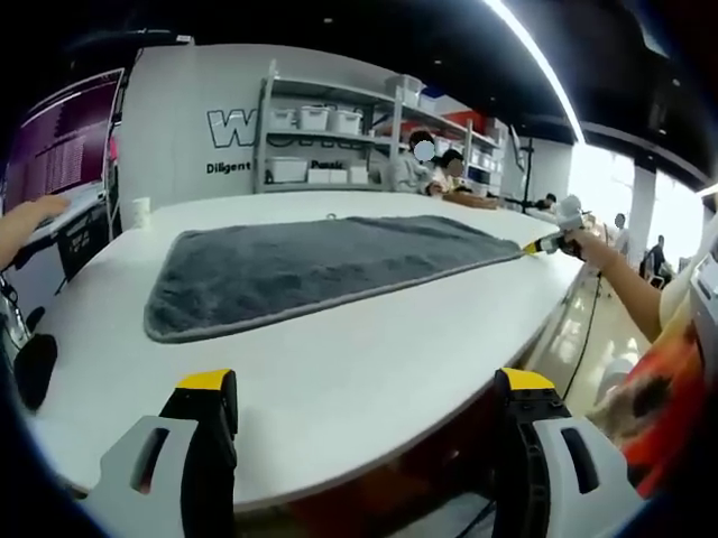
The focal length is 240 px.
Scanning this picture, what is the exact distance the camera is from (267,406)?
0.121m

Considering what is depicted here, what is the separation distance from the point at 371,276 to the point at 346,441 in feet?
0.674

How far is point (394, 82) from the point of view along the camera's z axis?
2389mm

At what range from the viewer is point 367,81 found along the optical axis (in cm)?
257.4

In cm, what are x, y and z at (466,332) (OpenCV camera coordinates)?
(9.8, 6.1, 20.8)

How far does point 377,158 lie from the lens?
3113 millimetres

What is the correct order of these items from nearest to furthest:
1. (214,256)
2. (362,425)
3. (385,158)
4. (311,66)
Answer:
(362,425), (214,256), (311,66), (385,158)

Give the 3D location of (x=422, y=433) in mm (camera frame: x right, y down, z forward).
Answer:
(35, 99, 114)

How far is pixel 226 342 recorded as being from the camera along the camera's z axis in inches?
6.54

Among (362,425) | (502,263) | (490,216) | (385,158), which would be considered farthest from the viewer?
(385,158)

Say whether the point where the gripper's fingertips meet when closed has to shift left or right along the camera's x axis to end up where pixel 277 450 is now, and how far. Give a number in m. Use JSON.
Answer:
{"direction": "left", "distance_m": 0.044}

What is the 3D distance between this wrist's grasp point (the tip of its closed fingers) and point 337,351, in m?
0.058

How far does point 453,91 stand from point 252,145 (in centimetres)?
359.6

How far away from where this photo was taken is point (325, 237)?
42.1 cm

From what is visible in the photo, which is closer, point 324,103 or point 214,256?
point 214,256

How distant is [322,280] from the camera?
26.8cm

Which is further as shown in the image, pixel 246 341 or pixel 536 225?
pixel 536 225

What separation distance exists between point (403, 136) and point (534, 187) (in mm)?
4135

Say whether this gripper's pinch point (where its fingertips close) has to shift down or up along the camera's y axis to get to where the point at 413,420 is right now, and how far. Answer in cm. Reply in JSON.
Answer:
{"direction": "down", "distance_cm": 4.3}

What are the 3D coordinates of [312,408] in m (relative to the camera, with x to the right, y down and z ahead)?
(-0.032, 0.086, 0.126)

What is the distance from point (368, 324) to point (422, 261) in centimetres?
17.3

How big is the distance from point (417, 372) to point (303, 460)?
0.102 meters

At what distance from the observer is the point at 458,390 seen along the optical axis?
144 millimetres

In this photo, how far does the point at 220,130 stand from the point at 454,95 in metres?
3.994

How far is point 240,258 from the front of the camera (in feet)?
0.987

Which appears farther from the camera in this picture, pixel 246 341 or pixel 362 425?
pixel 246 341

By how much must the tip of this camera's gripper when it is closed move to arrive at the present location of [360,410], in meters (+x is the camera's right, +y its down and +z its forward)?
(0.001, 0.037, 0.004)
